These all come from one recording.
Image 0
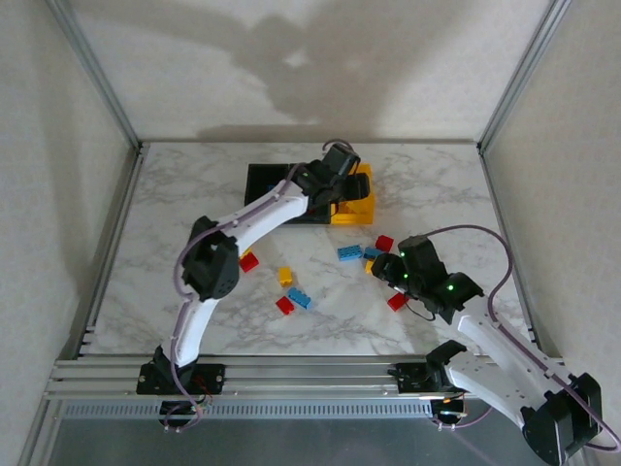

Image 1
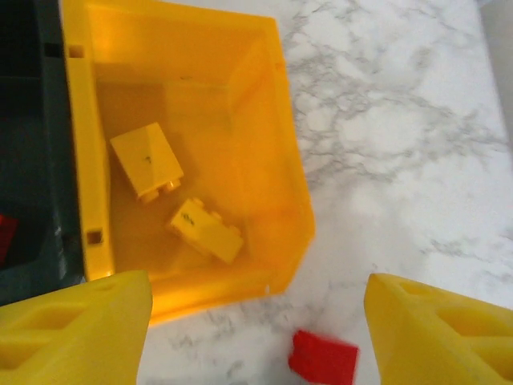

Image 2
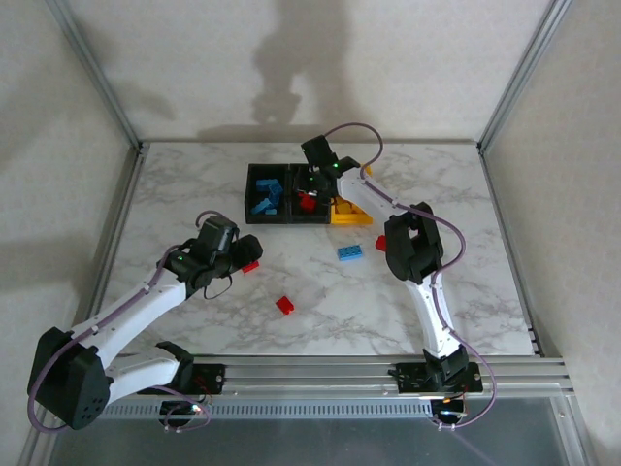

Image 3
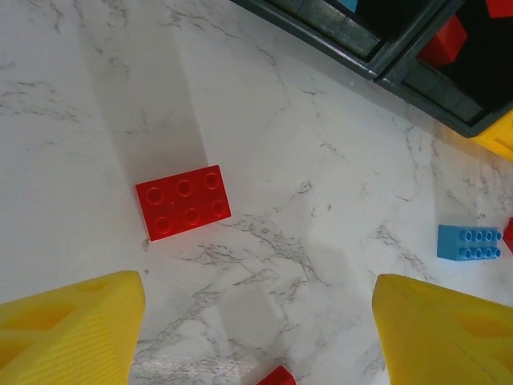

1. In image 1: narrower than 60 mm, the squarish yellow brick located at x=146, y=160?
Yes
